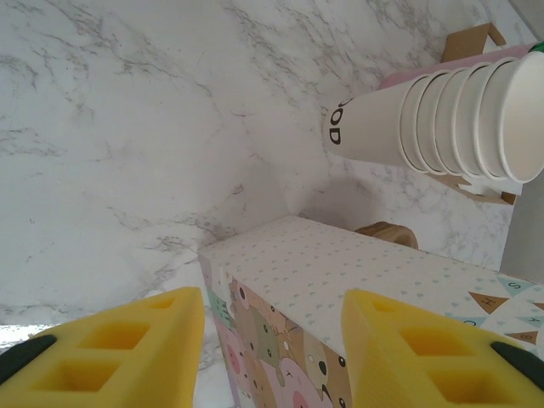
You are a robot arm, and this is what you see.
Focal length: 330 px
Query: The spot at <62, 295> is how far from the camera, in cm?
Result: 25.2 cm
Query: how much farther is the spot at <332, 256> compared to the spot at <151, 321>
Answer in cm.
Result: 16.9 cm
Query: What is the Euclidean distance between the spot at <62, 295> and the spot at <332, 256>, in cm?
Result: 20.8 cm
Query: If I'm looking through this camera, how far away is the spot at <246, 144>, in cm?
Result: 32.3 cm
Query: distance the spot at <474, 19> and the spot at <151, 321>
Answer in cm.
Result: 64.4 cm
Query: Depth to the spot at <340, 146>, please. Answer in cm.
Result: 35.5 cm
